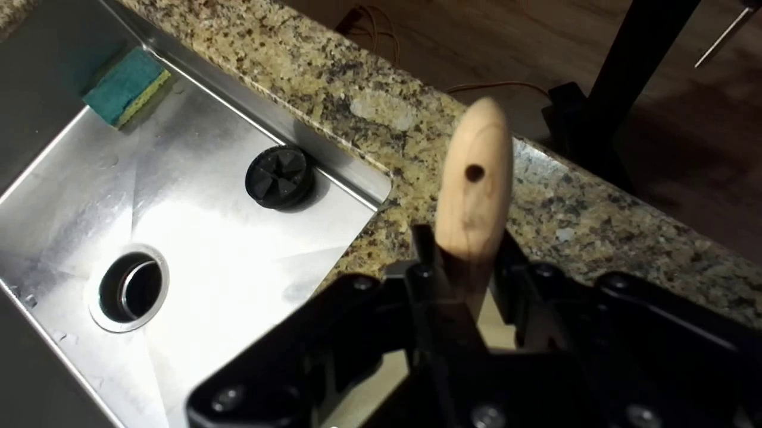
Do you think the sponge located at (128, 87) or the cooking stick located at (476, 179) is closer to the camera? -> cooking stick
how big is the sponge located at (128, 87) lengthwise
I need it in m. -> 0.110
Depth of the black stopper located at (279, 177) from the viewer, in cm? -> 53.5
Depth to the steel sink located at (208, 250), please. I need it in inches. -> 21.9
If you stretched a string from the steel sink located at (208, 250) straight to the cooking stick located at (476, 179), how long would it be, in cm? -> 49.5
